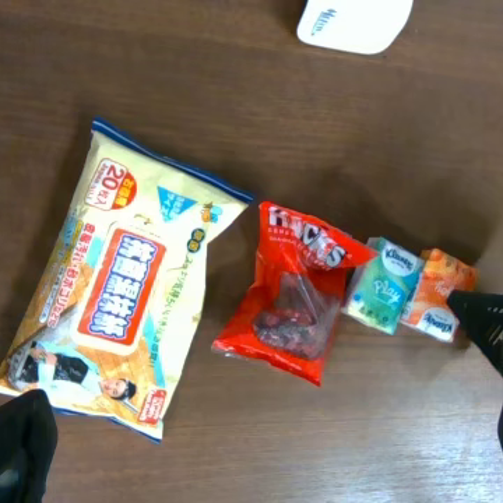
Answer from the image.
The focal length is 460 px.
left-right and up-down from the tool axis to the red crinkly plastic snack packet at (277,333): 3 millimeters to the left, 144 millimeters down
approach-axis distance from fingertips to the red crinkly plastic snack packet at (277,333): 225 millimeters
